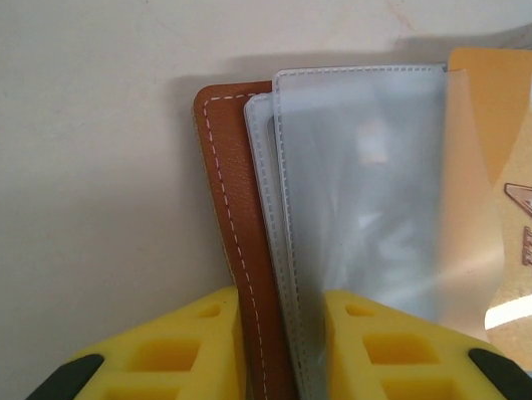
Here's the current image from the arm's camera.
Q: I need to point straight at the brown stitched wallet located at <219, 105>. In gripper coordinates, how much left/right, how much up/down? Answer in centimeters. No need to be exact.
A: left by 1 centimeter and up by 5 centimeters
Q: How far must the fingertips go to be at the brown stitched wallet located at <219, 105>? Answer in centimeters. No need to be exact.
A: 5 centimeters
